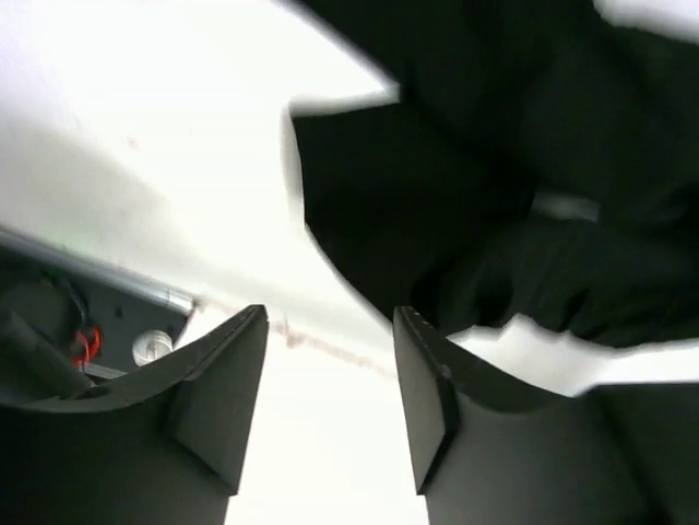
What is the distance between the camera and the trousers near (470, 164)? Tell me briefly.
14 in or so.
how far past pixel (453, 272) is pixel (397, 410), depth-wise
Tell me briefly.
4 in, approximately.
How much further from the lens than pixel (236, 386) is pixel (576, 179)? Tell me briefly.
Around 10 in deeper.
